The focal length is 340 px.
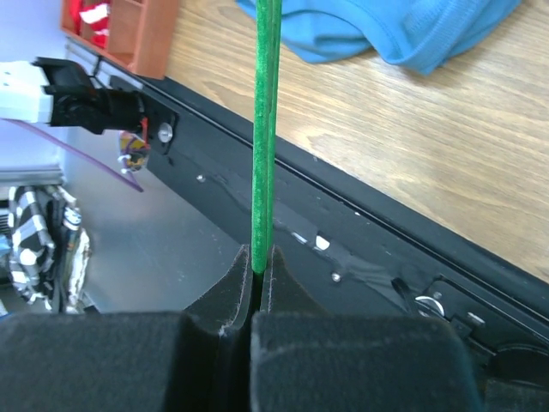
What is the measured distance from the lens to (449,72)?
0.287 m

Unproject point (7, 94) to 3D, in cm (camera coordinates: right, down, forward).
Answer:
(-31.9, -13.4, 39.4)

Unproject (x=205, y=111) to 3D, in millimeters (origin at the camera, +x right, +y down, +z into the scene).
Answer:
(-101, -136, 475)

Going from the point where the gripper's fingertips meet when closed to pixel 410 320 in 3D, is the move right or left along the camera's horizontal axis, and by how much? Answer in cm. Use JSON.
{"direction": "right", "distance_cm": 1.9}

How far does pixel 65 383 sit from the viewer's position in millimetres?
30

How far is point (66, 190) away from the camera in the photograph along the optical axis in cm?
77.8

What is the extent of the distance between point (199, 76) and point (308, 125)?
19.5 centimetres

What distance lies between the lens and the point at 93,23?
536mm

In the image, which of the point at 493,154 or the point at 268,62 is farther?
the point at 493,154

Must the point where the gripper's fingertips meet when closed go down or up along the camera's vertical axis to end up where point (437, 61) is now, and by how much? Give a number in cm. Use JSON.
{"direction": "up", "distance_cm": 13.5}

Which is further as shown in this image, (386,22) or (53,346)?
(386,22)

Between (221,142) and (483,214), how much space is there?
0.322m

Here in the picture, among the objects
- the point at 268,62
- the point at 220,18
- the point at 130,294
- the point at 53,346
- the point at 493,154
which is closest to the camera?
the point at 53,346

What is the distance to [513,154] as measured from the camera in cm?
26.7

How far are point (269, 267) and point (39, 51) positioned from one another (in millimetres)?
797

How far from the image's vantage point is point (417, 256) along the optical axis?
0.323 m

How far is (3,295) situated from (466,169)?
6.478ft

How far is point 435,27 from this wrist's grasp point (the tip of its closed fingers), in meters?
0.230

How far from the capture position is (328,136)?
0.363 metres

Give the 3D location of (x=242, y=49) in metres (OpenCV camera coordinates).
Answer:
(-0.043, -0.198, 0.419)

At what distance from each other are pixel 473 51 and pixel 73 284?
852 millimetres

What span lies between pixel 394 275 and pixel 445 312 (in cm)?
5.6

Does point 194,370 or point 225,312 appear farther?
point 225,312

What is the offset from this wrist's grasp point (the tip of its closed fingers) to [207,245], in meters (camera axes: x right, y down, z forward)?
(-0.097, 0.036, 0.352)

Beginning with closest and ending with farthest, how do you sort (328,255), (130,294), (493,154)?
(493,154) → (328,255) → (130,294)

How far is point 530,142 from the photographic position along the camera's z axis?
0.260 m

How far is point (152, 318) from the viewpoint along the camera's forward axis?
3.4 cm
